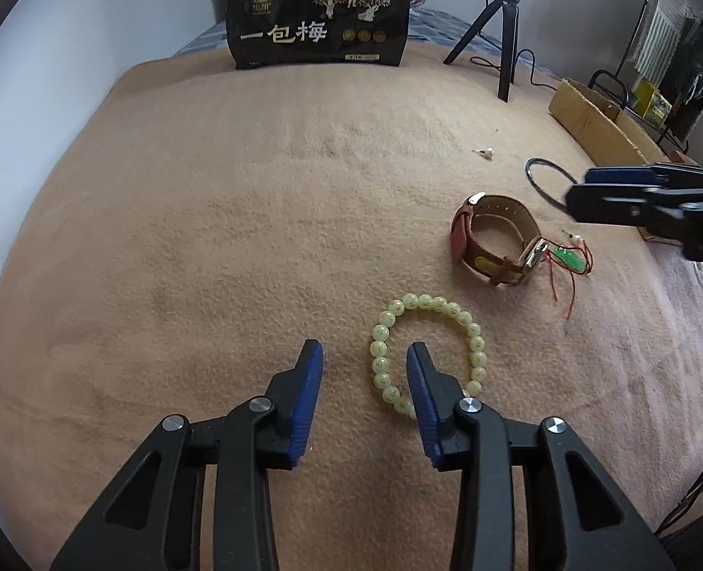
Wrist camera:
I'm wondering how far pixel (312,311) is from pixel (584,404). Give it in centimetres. 16.2
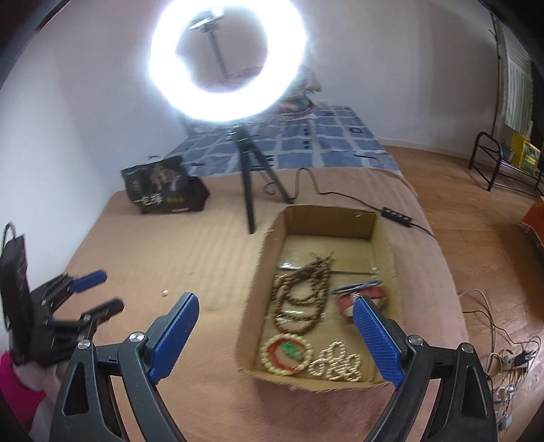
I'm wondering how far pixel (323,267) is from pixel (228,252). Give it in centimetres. 17.6
